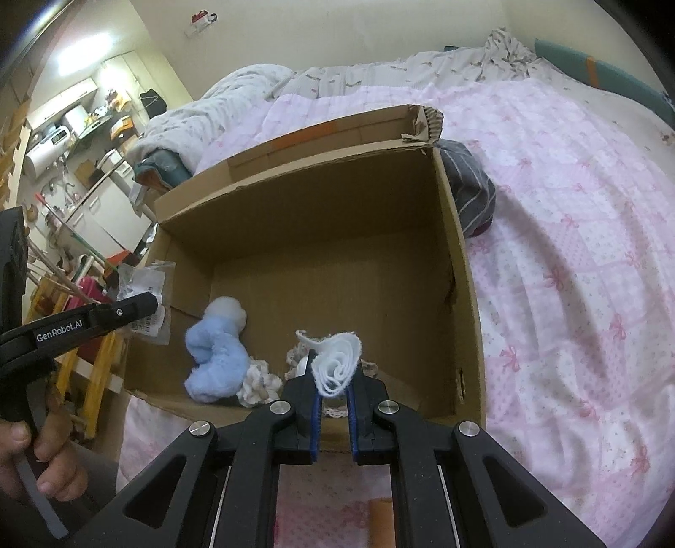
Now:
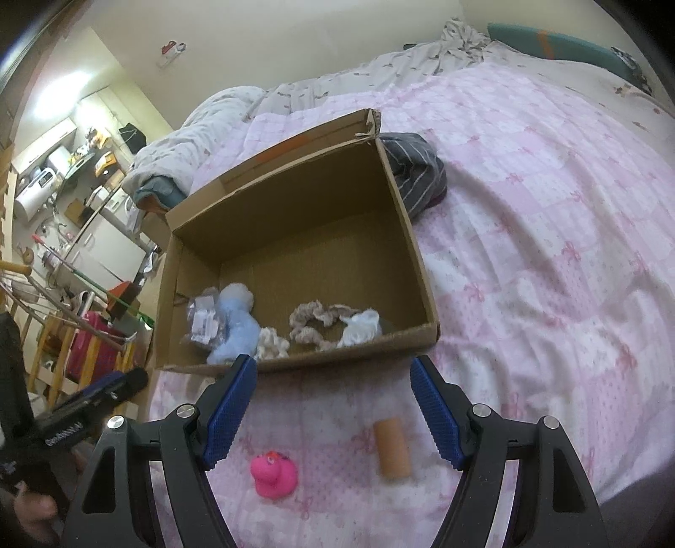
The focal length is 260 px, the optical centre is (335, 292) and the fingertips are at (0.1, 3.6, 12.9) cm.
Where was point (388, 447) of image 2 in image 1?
[380, 529]
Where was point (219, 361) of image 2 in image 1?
[195, 394]
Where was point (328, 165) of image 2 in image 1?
[363, 169]
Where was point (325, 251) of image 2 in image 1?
[342, 274]
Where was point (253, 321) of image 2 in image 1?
[241, 350]
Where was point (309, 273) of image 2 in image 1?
[318, 300]
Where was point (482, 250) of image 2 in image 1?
[526, 306]
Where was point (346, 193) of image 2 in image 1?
[379, 208]
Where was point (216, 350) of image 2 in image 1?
[193, 378]
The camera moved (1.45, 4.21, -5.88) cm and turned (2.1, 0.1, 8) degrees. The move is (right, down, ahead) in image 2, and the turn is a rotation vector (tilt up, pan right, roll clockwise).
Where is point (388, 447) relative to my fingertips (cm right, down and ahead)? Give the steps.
Match in image 1: (380, 529)
Lens distortion: too large to triangulate
Depth by eye ≈ 17.5 cm
Right of the camera ≈ 4.2 cm
Down from the camera ≈ 12.2 cm
From the fingertips = (right, down, depth) - fingertips = (4.2, 12.2, 17.5) - (0.1, 3.6, 12.9) = (4.1, 8.6, 4.6) cm
Between the fingers? no
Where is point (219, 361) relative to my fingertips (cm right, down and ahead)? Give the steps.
Match in image 1: (195, 394)
Lens distortion: too large to triangulate
Depth by eye ≈ 25.4 cm
Right of the camera ≈ -12.6 cm
Down from the camera ≈ 7.5 cm
From the fingertips = (right, down, depth) - fingertips = (-12.6, 7.5, 25.4) - (0.1, 3.6, 12.9) = (-12.7, 3.9, 12.5) cm
Between the fingers? no
